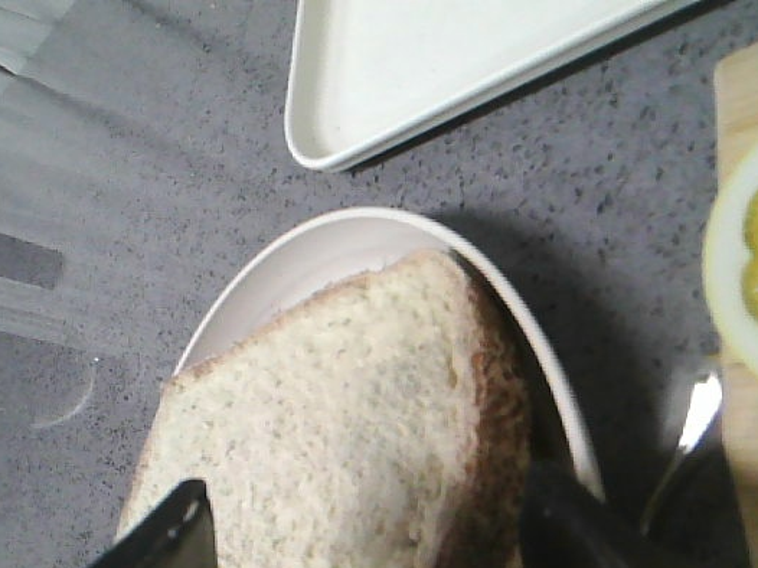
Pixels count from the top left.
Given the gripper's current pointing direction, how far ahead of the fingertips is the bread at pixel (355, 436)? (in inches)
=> ~1.6 in
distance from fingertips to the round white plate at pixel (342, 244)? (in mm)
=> ~117 mm
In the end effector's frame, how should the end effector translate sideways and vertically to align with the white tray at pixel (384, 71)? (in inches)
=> right 0.2 in, up 2.7 in
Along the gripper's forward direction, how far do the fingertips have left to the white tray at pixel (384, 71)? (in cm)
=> ~17.9 cm
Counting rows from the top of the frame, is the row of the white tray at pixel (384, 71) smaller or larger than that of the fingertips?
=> smaller
